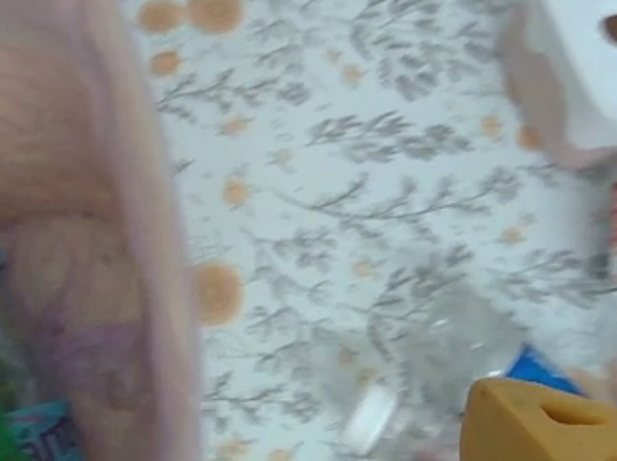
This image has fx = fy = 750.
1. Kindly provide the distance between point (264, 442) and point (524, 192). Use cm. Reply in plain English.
About 22.9 cm apart.
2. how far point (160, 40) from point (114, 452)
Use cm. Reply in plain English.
The distance is about 27.2 cm.
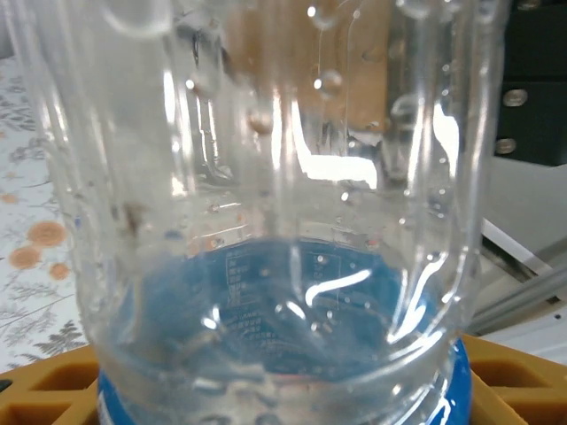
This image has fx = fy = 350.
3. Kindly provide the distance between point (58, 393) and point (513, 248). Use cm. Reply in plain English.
About 74.9 cm apart.
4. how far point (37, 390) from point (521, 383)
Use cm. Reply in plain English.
The distance is about 9.0 cm.
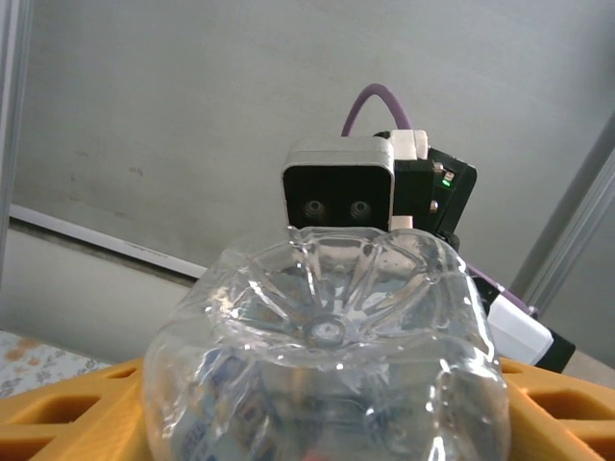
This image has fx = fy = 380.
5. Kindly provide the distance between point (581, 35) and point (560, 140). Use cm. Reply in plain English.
About 17.5 cm apart.
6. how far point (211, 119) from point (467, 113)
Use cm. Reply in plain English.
The distance is about 46.8 cm.
